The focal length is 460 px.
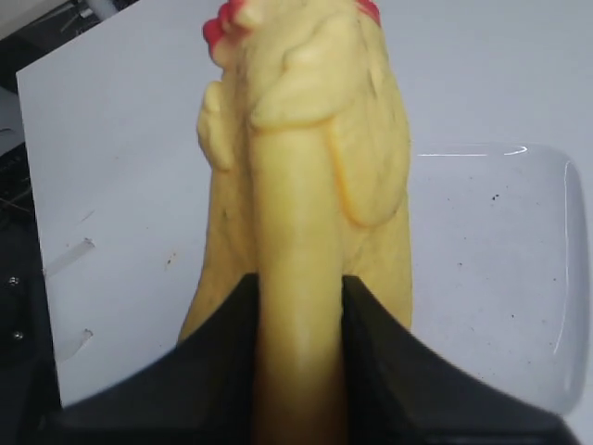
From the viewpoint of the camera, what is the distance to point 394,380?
0.069m

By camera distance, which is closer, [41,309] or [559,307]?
[559,307]

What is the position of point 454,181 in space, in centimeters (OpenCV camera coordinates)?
(14.8, -2.1, 42.8)

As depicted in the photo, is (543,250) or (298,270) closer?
(298,270)

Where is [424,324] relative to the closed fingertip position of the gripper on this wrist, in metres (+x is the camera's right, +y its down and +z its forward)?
(0.102, 0.062, 0.247)

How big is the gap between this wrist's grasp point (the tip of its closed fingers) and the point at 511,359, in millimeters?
278

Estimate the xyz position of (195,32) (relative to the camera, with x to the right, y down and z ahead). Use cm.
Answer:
(-15.2, -25.9, 69.5)

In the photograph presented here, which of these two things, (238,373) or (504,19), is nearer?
(238,373)

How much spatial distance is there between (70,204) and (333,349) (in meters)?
0.553

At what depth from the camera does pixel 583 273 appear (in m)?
0.352

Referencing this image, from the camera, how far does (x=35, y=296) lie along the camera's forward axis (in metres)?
0.493

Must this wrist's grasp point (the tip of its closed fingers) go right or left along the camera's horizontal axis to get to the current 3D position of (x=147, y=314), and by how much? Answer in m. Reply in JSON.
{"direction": "left", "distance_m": 0.147}

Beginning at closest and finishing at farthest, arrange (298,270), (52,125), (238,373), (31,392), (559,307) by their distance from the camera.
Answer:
(238,373)
(298,270)
(559,307)
(31,392)
(52,125)

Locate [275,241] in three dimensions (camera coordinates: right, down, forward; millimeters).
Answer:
(-5, 9, 104)

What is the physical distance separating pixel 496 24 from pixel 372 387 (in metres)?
0.546

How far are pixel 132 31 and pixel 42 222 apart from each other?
0.359 metres

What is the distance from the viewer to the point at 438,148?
0.453m

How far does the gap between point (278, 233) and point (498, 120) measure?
410 mm

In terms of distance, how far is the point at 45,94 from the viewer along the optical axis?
73.2 centimetres

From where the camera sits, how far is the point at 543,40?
48.8cm

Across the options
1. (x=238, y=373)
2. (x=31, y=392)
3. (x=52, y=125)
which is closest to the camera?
(x=238, y=373)

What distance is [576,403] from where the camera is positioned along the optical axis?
311 mm

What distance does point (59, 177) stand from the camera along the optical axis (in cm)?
60.8

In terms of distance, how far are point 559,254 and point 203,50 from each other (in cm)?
52.5

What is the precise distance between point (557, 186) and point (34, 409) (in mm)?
508

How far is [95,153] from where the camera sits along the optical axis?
0.612m

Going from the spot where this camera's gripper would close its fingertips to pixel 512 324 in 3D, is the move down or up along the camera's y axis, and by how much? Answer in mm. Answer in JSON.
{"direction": "down", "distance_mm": 57}
